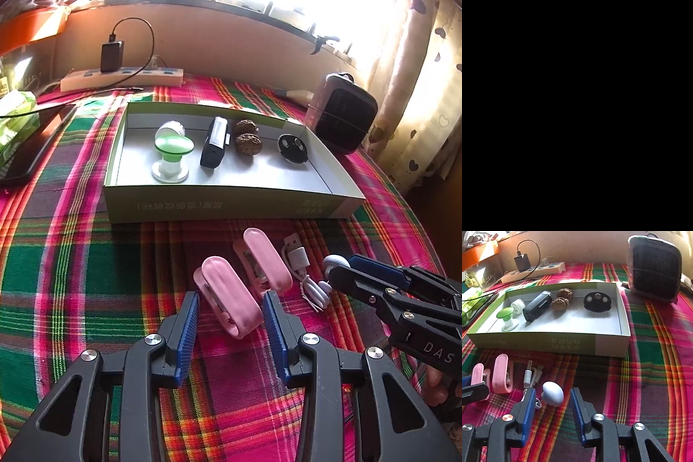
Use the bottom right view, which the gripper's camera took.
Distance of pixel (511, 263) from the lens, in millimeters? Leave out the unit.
539
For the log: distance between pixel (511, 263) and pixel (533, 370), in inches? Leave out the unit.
25.6
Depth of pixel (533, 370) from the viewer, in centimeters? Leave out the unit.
15.2
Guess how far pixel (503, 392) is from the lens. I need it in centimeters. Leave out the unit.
12.9
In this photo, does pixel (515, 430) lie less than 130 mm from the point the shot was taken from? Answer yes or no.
yes
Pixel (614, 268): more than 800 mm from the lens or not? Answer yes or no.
no
